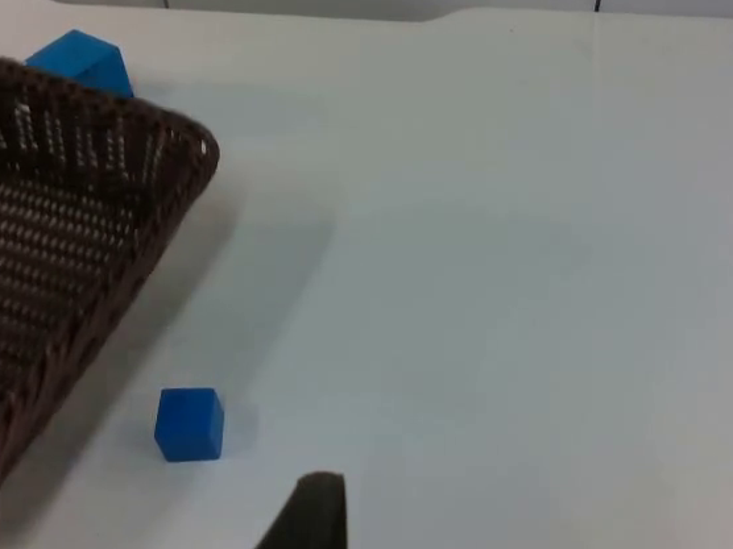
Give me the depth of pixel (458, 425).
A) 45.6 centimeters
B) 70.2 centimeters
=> A) 45.6 centimeters
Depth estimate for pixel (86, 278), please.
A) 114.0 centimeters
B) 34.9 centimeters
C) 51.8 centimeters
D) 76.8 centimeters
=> C) 51.8 centimeters
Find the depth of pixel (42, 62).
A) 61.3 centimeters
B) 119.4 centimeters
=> A) 61.3 centimeters
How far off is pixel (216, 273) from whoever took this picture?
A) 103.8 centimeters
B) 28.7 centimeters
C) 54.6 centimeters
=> C) 54.6 centimeters
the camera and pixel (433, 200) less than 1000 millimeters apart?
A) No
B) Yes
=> B) Yes
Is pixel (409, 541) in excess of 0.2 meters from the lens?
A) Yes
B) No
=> A) Yes
